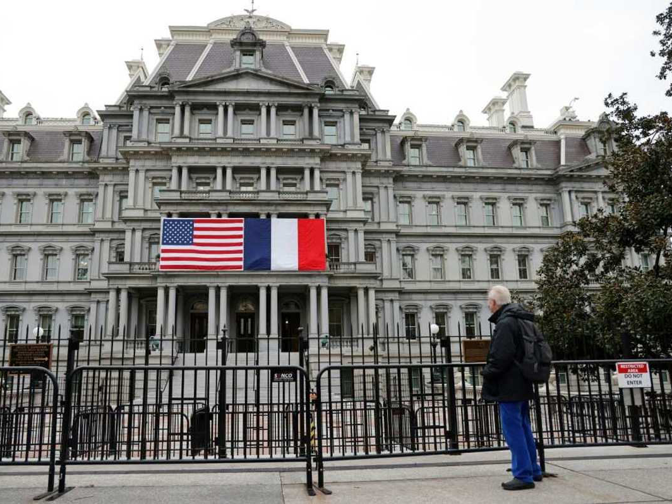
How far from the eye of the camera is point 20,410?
29.4 feet

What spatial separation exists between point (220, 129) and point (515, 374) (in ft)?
111

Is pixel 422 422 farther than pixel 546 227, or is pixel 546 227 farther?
pixel 546 227

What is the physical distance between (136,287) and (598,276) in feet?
85.6

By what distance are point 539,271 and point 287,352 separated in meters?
15.8

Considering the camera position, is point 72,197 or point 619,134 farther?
point 72,197

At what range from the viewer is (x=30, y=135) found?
40.8m

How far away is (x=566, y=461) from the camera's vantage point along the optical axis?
23.2ft

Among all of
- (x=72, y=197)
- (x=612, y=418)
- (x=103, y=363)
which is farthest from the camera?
(x=72, y=197)

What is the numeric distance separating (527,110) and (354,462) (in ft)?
163

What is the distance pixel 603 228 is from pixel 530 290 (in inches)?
947

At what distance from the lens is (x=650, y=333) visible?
44.6 feet

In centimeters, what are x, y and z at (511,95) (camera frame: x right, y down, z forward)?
(1702, -1519, 5229)

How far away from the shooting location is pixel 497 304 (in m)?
6.04

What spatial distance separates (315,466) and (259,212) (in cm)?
2772

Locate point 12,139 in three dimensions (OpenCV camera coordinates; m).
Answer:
(-24.14, -8.41, 39.93)

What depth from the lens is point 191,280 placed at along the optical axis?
31.9 metres

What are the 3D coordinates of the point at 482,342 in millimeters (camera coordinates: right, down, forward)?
(3527, 2187, 13026)

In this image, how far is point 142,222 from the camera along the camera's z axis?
35.8 m

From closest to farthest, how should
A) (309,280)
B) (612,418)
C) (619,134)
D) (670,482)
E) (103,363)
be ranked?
(670,482) → (612,418) → (619,134) → (103,363) → (309,280)

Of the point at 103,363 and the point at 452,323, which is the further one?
the point at 452,323

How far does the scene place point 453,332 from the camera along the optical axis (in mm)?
39364

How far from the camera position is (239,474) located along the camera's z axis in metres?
6.40
